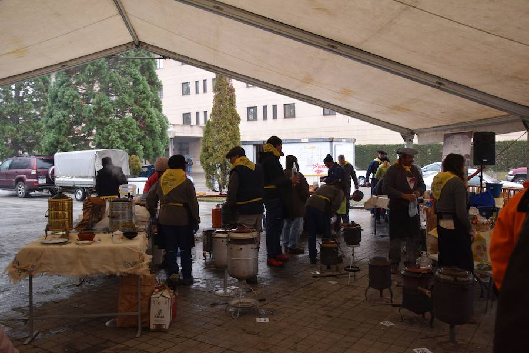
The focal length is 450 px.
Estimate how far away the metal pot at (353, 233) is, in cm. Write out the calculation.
Endpoints: (352, 223), (352, 245)
Real span ~ 32.1 cm
Apparent span = 245 - 223 = 22 px
Distance = focal length * real span / apparent span = 450 * 32.1 / 22 = 656.6 cm
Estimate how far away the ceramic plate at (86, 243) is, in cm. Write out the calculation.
Endpoints: (75, 243), (93, 242)
Real span ~ 18.1 cm
Apparent span = sqrt((93 - 75)**2 + (243 - 242)**2) = 18 px
Distance = focal length * real span / apparent span = 450 * 18.1 / 18 = 452.5 cm
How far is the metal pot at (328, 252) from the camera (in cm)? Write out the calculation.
Endpoints: (329, 239), (329, 265)
Real span ~ 40.4 cm
Apparent span = 265 - 239 = 26 px
Distance = focal length * real span / apparent span = 450 * 40.4 / 26 = 699.2 cm
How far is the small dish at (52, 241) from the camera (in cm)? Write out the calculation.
Endpoints: (40, 241), (68, 240)
Real span ~ 28.3 cm
Apparent span = sqrt((68 - 40)**2 + (241 - 240)**2) = 28 px
Distance = focal length * real span / apparent span = 450 * 28.3 / 28 = 454.8 cm
